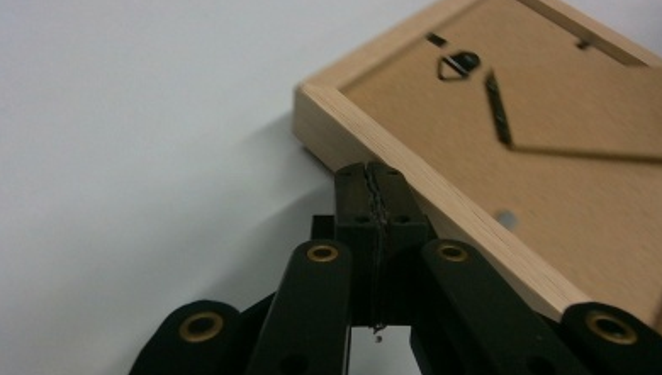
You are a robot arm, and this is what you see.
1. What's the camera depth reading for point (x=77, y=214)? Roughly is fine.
Approximately 112 mm
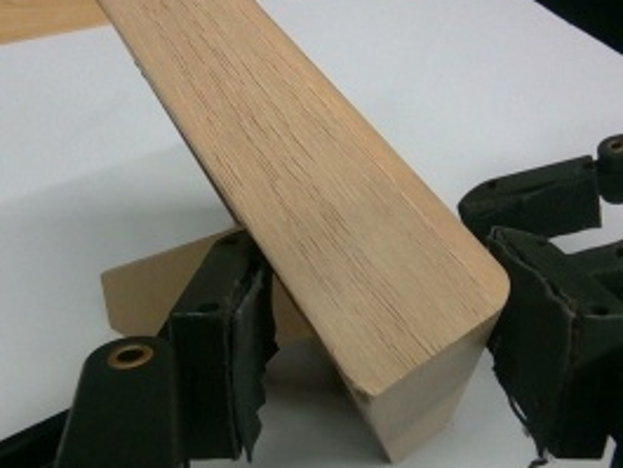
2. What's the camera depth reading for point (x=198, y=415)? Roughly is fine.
Approximately 70 mm
